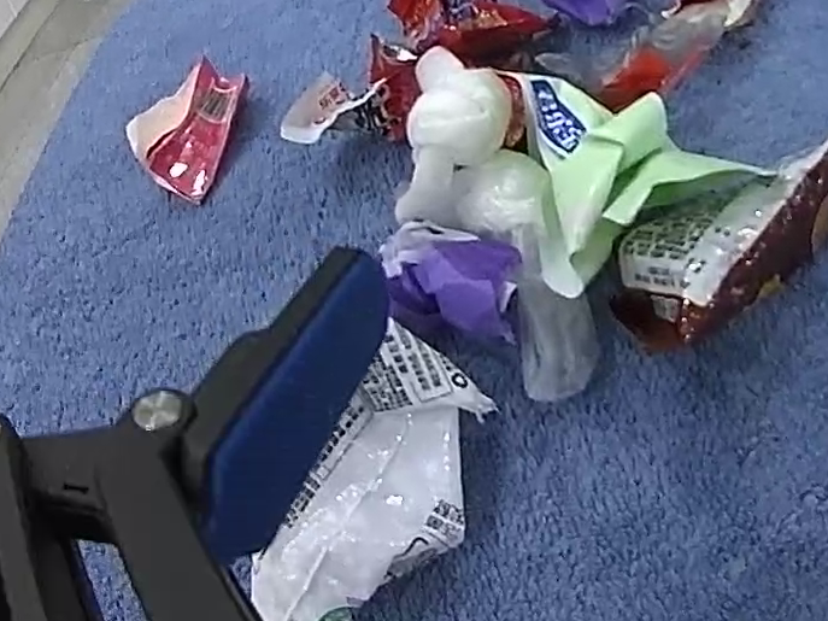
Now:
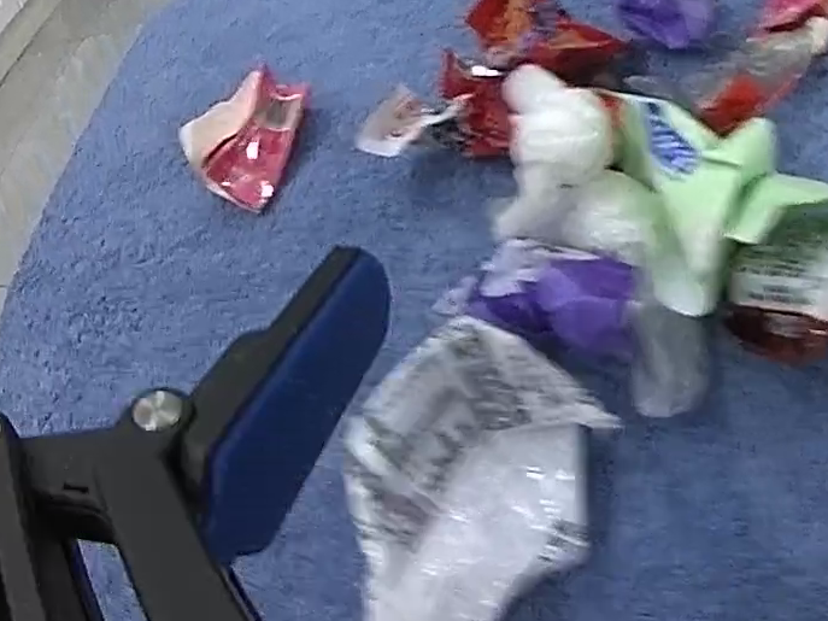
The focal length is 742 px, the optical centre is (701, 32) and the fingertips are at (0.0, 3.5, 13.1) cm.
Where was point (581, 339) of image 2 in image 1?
[464, 321]
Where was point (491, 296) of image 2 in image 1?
[388, 278]
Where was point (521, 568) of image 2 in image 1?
[398, 548]
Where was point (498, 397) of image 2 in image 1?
[381, 378]
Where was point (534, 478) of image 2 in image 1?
[414, 459]
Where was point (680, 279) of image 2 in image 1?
[561, 260]
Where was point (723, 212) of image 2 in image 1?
[603, 191]
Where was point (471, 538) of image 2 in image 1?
[350, 517]
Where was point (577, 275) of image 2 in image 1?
[455, 256]
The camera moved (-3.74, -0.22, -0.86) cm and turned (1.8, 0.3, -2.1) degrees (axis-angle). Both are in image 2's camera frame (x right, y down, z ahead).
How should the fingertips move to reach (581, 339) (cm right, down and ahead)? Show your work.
Same point in image 1: (464, 321)
Lens distortion: too large to triangulate
Depth ≈ 19.5 cm
Right of the camera ≈ -3.4 cm
Down from the camera ≈ 8.7 cm
Offset = (right, down, depth) - fingertips = (-3.4, 8.7, 19.5) - (0.0, 3.5, 13.1) = (-3.4, 5.2, 6.4) cm
Between the fingers? no
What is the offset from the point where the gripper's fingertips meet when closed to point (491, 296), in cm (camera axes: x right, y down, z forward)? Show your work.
Same point in image 1: (388, 278)
Lens distortion: too large to triangulate
Depth ≈ 20.5 cm
Right of the camera ≈ -6.3 cm
Down from the camera ≈ 7.8 cm
Offset = (right, down, depth) - fingertips = (-6.3, 7.8, 20.5) - (0.0, 3.5, 13.1) = (-6.3, 4.3, 7.4) cm
Between the fingers? no
